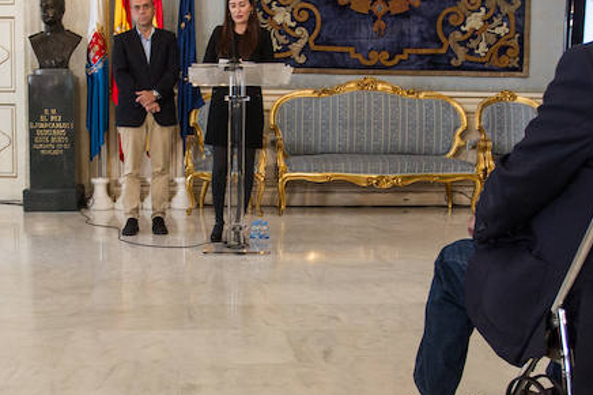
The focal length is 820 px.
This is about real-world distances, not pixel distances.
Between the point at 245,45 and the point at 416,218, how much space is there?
233cm

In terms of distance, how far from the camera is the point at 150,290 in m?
3.75

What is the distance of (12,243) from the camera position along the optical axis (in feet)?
16.3

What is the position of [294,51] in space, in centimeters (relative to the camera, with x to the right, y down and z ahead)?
(-3, -126, 709)

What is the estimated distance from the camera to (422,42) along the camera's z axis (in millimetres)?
7262

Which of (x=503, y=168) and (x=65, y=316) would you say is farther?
(x=65, y=316)

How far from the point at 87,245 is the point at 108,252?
0.94 feet

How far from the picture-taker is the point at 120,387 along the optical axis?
8.20 ft

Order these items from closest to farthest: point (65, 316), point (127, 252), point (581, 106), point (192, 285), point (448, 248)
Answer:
point (581, 106) → point (448, 248) → point (65, 316) → point (192, 285) → point (127, 252)

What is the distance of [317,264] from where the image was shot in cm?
447

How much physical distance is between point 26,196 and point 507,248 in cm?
537

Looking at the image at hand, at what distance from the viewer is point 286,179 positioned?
21.1ft

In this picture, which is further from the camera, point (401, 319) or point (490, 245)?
point (401, 319)

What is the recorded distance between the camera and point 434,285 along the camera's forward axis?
82.2 inches

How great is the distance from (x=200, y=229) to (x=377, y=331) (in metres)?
2.61

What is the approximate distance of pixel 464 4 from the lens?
7.28m

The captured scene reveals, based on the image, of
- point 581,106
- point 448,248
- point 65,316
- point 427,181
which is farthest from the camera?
point 427,181

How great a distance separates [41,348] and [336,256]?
2205mm

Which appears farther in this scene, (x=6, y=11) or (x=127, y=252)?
(x=6, y=11)

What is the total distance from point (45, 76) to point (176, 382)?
4.49 meters

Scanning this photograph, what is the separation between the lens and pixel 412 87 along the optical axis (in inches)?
285

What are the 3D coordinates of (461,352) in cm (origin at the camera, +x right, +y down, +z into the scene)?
(41, 39, 209)

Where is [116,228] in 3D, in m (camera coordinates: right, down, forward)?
(-1.28, 0.22, 5.70)
